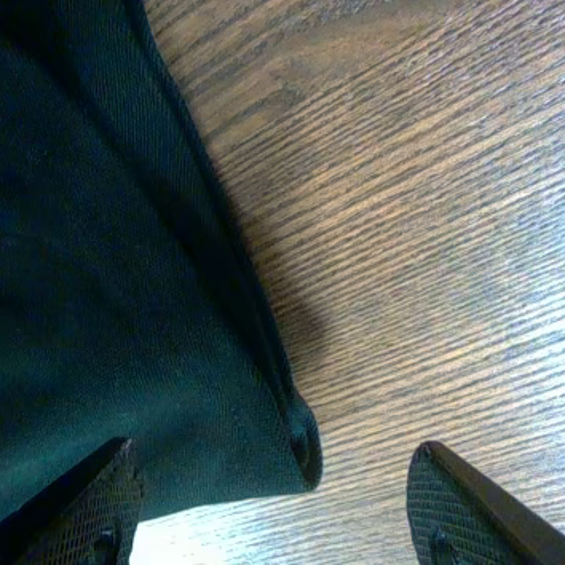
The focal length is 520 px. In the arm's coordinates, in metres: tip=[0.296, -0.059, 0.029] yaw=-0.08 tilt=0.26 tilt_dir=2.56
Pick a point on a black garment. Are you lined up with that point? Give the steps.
Black garment: at (19, 318)
Going straight down, the gripper lands at: (309, 366)
Offset right in the image: about -0.086 m
Offset up in the image: about 0.005 m
Image right, in the arm's axes = (cos(yaw), sin(yaw)) = (cos(-0.08), sin(-0.08)) = (0.997, -0.080)
Image up, in the arm's axes = (-sin(yaw), cos(yaw)) = (0.080, 0.997)
Move = offset right * image right + offset up * image up = -0.086 * (0.997, -0.080) + 0.005 * (0.080, 0.997) = (-0.085, 0.012) m
New position = tip + move = (0.296, -0.059) + (-0.085, 0.012) = (0.211, -0.047) m
Distance to move = sqrt((-0.085)^2 + 0.012^2) = 0.086 m
Lined up (within 0.02 m)? 0.086 >= 0.02, so no
